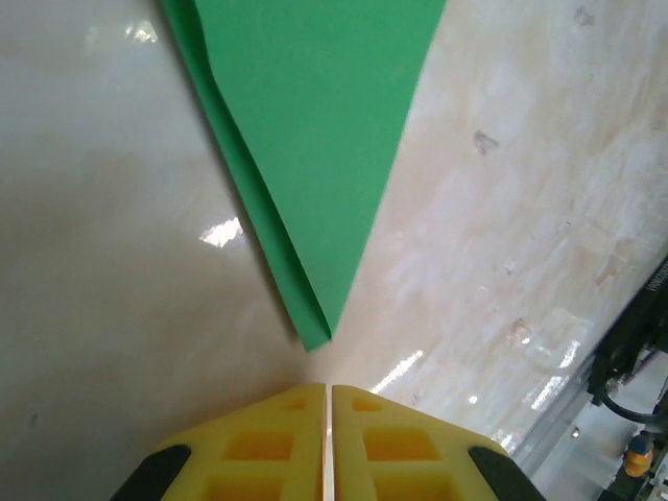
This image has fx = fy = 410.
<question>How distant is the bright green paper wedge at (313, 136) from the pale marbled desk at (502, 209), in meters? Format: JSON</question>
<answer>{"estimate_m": 0.080}</answer>
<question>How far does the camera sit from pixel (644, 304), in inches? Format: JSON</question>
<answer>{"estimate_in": 12.1}</answer>
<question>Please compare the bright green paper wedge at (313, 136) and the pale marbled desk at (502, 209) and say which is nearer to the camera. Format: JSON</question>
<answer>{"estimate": "bright green paper wedge"}</answer>
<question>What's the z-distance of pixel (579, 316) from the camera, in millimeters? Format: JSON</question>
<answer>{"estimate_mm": 232}</answer>
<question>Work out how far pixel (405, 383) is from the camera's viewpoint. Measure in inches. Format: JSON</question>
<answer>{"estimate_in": 5.0}</answer>
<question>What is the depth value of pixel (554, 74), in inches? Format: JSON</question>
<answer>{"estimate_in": 4.8}</answer>
